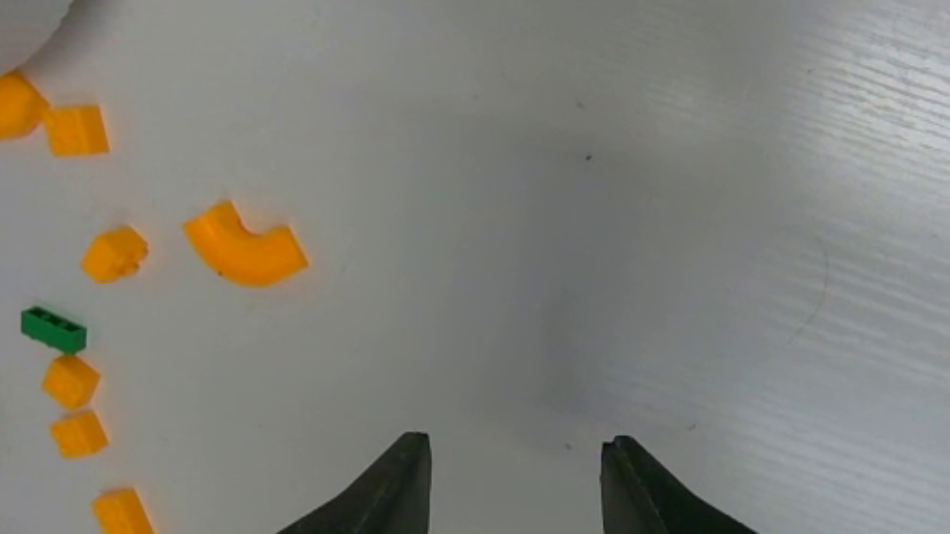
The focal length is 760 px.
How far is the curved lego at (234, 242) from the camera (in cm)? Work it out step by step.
Actual span ≈ 4.1 cm
Opposite edges: (187, 222), (297, 270)
Span in the image = sqrt((297 - 187)^2 + (270 - 222)^2) = 120 px
Distance from the camera = focal length * actual span / span in the image = 760 * 4.1 / 120 = 26.0 cm
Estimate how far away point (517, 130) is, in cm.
22.1
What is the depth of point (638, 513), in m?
0.103
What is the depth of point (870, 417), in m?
0.221
